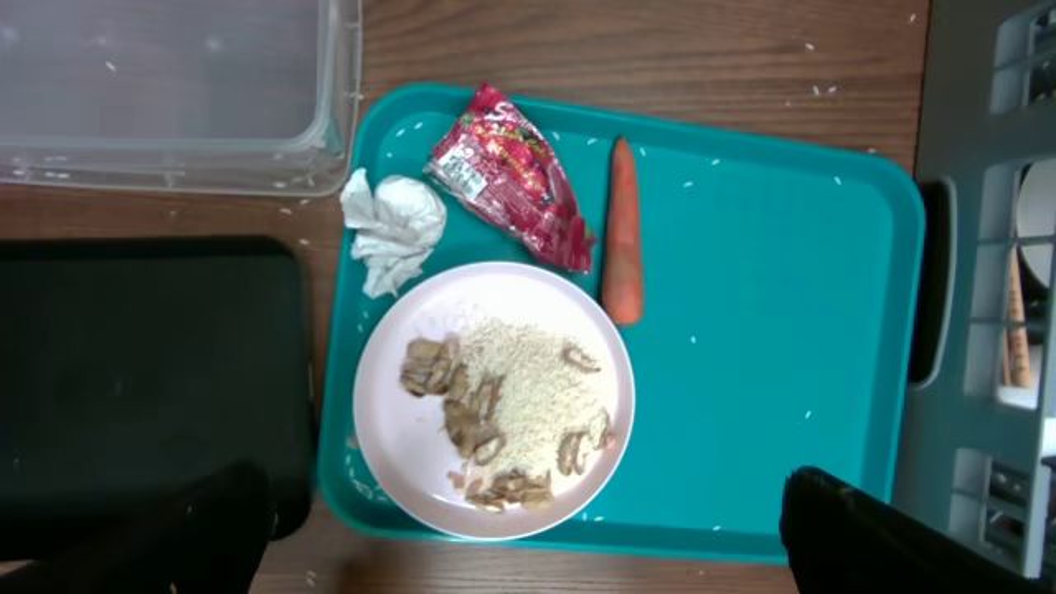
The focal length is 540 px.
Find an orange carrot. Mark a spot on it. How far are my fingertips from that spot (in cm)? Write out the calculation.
Where the fingertips would meet: pixel (524, 488), depth ≈ 9.5 cm
Orange carrot: pixel (621, 279), depth ≈ 35.6 cm
Forward = object depth - fingertip depth = 35.6 - 9.5 = 26.1 cm
Right of the fingertips ≈ 6.2 cm
Down from the fingertips ≈ -4.7 cm
Distance = sqrt(forward^2 + right^2 + down^2) = sqrt(26.1^2 + 6.2^2 + (-4.7)^2) = 27.2 cm
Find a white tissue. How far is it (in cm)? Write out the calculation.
Pixel: (398, 216)
Opposite edges: (387, 178), (408, 280)
Apparent size = sqrt((408 - 387)^2 + (280 - 178)^2) = 104 px
True size ≈ 6.6 cm
Depth = focal length * true size / apparent size = 540 * 6.6 / 104 = 34.3 cm
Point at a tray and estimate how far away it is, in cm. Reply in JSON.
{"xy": [782, 221], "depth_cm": 39.5}
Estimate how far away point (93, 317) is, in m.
0.343
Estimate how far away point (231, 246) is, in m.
0.351
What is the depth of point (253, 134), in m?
0.352
